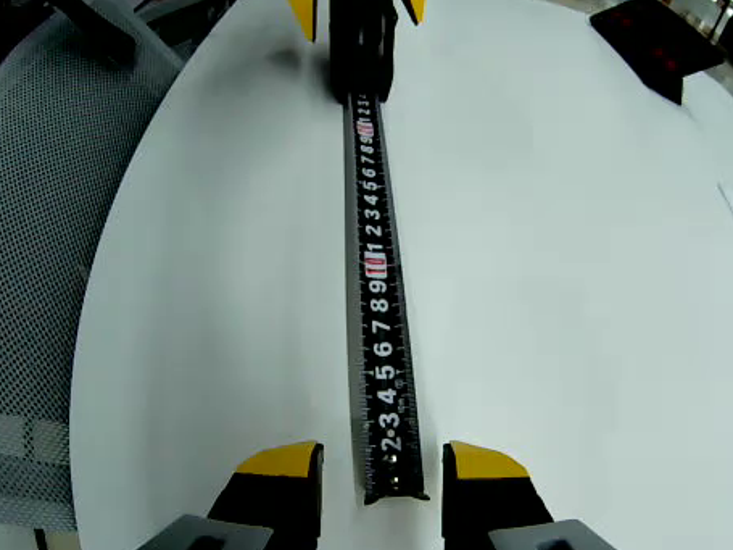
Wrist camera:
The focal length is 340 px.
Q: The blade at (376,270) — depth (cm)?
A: I'd say 16.3 centimetres.
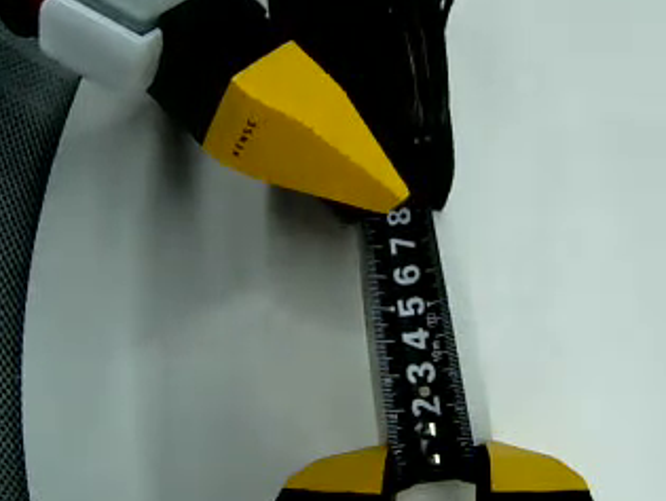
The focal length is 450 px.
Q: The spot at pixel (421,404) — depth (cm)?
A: I'd say 11.3 centimetres.
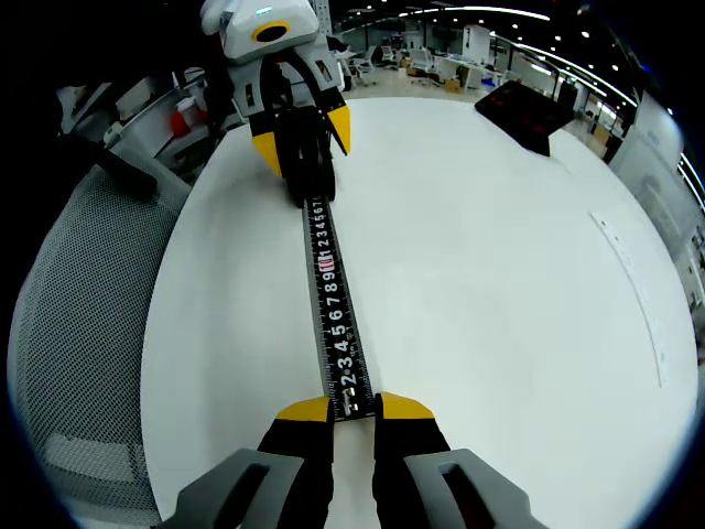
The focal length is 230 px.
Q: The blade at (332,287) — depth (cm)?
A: I'd say 15.5 centimetres.
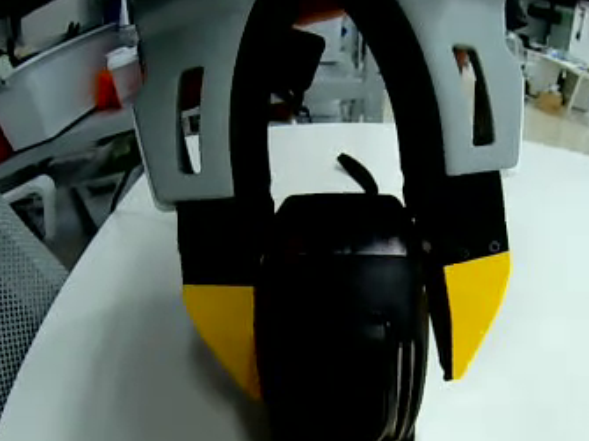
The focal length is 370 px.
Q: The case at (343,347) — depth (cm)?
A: I'd say 8.3 centimetres.
